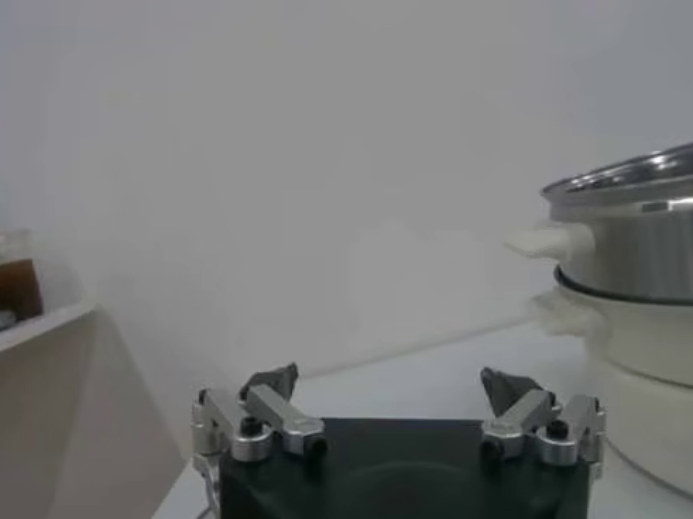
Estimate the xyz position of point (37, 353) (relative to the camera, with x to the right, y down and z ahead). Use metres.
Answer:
(-0.478, 0.145, 0.743)

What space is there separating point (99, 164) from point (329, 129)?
0.336 meters

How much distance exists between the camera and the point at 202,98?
0.665 meters

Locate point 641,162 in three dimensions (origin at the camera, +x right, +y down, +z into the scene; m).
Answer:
(0.293, -0.096, 0.442)

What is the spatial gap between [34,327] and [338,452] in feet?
2.045

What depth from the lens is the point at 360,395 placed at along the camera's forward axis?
2.008 feet

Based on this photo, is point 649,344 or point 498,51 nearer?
point 649,344

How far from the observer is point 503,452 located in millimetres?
142

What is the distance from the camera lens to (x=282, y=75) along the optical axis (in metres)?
0.655

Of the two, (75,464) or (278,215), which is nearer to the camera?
(278,215)

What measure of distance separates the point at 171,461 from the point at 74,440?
0.521ft

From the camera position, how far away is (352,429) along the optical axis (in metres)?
0.164

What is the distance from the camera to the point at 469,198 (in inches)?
26.50

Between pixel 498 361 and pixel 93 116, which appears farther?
pixel 93 116

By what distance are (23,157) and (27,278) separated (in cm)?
17.5

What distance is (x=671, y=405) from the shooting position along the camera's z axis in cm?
29.1

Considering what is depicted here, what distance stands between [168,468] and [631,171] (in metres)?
0.792

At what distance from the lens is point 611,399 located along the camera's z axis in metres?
0.349

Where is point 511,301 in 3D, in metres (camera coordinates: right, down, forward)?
(0.254, 0.064, 0.697)

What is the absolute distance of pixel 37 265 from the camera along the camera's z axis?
718 millimetres

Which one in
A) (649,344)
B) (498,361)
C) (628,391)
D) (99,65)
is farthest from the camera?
(99,65)

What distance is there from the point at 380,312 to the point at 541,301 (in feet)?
1.147

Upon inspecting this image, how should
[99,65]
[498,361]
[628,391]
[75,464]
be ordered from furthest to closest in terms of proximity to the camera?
[75,464], [99,65], [498,361], [628,391]
